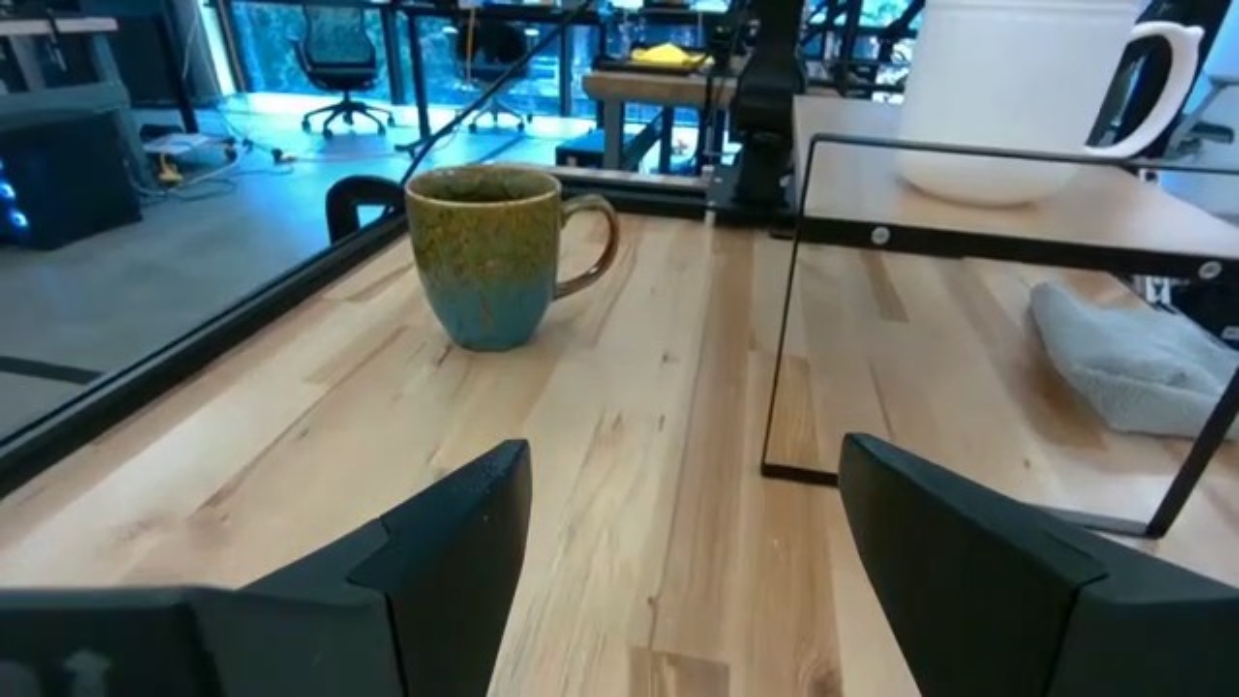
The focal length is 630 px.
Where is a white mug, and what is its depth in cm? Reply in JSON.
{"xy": [1017, 57], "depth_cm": 27.2}
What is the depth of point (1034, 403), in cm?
43.1
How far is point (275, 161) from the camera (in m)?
3.992
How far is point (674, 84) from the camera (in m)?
1.961
